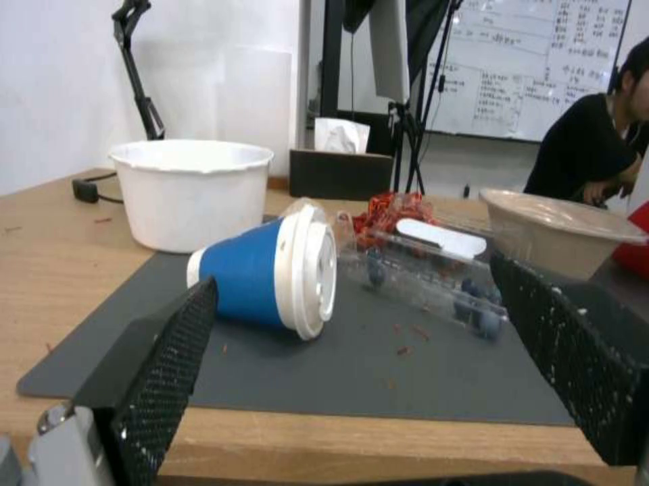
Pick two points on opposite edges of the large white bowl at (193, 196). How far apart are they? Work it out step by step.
True size ≈ 18.2 cm
Opposite edges: (122, 196), (265, 196)
Size in the image = 265 - 122 = 143 px
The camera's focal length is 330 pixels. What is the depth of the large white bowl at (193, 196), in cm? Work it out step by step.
Distance from the camera = focal length · true size / size in the image = 330 · 18.2 / 143 = 42.0 cm
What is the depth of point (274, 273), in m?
0.254
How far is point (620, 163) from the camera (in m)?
1.460
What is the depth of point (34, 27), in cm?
72.4
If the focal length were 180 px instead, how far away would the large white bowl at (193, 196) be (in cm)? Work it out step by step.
Distance from the camera = focal length · true size / size in the image = 180 · 18.2 / 143 = 22.9 cm
